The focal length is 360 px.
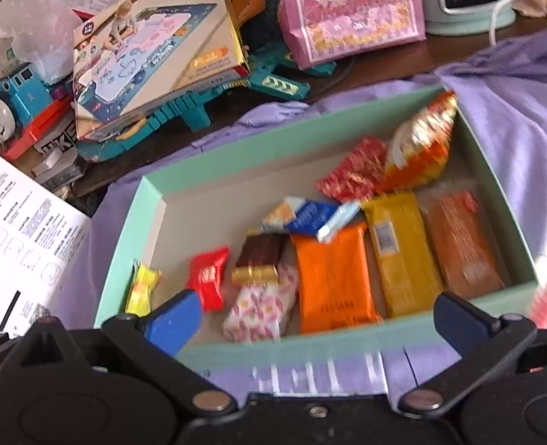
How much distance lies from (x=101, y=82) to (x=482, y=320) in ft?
2.055

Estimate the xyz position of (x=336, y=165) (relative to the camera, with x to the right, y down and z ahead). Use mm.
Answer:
(70, -64, 399)

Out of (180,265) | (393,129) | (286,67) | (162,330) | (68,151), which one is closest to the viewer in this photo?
(162,330)

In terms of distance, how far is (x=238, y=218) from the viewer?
41.1 centimetres

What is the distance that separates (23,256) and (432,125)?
0.681 meters

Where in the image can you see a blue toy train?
(12, 100)

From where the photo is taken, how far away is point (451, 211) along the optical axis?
267 mm

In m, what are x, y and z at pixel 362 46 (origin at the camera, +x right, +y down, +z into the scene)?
(0.128, -0.262, 0.480)

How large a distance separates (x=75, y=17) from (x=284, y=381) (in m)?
0.764

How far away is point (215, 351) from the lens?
0.846ft

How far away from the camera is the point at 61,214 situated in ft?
2.105

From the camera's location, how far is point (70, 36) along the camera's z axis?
58.1cm

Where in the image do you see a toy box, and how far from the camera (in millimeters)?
[157,47], 504 millimeters

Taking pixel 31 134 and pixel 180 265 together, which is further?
pixel 31 134

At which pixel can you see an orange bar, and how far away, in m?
[332,280], 0.286 m

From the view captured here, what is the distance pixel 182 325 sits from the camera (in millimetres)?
114

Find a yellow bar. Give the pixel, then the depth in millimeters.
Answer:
[400,251], 283 millimeters

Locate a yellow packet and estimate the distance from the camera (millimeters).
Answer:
[140,287], 368 millimeters

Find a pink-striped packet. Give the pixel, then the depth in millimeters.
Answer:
(261,306), 311 millimeters

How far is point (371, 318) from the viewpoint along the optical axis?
0.255 meters

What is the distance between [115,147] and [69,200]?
0.209 metres

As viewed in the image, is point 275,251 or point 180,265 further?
point 180,265

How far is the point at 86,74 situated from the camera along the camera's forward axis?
540 millimetres
